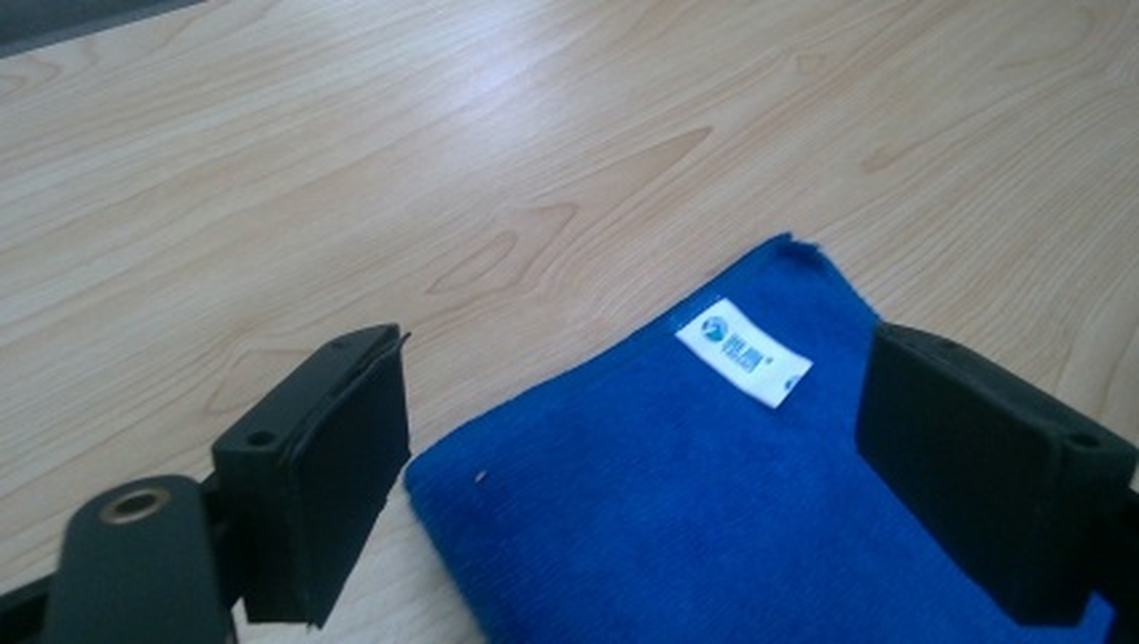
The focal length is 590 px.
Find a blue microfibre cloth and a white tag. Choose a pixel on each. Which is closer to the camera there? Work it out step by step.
Blue microfibre cloth: pixel (651, 511), depth ≈ 14.8 cm
White tag: pixel (753, 360), depth ≈ 17.4 cm
Compare the depths: 14.8 < 17.4
Answer: blue microfibre cloth
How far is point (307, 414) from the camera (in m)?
0.07
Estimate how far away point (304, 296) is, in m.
0.18
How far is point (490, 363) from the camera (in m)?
0.17
